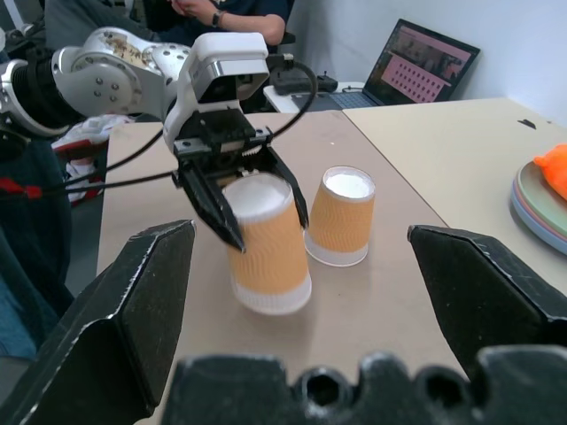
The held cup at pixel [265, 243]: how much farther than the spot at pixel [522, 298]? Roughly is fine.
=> 20 centimetres
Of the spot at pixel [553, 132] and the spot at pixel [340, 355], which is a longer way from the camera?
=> The spot at pixel [553, 132]
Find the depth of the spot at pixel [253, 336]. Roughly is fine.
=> 30 centimetres
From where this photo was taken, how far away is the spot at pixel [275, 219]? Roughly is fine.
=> 25 centimetres
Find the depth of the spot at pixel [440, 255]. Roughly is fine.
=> 9 centimetres
